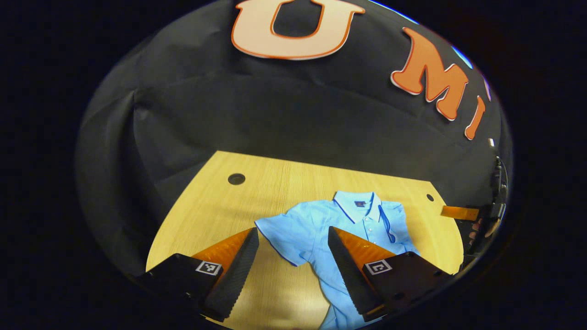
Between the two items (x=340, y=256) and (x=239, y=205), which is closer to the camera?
(x=340, y=256)

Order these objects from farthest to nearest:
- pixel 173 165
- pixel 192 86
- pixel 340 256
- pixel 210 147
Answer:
pixel 210 147
pixel 173 165
pixel 192 86
pixel 340 256

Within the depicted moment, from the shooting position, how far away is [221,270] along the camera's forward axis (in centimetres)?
6.3

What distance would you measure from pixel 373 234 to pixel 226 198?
1.324ft

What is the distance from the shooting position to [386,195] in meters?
0.451

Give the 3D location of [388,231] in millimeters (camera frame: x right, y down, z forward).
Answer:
(267, 200, 314)

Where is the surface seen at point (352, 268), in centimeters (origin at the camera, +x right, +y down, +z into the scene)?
(4.1, 7.7, 7.2)

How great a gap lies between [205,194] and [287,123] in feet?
1.085

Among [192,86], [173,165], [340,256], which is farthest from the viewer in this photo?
[173,165]

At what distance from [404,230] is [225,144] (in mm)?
679

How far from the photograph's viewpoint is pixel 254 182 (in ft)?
1.384

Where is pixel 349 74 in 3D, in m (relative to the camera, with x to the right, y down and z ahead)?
(0.139, -0.267, 0.274)

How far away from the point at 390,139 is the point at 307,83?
34.0 cm

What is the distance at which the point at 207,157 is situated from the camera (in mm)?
487

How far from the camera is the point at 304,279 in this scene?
0.688ft

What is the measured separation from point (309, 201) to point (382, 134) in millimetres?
338

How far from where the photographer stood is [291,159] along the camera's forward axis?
52.9 centimetres

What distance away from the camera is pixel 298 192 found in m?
0.415

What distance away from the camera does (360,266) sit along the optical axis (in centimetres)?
7.0

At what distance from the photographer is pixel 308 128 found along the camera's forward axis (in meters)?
0.419

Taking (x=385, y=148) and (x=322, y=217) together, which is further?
(x=385, y=148)

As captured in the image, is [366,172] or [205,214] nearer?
[205,214]

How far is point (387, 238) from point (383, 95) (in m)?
0.445
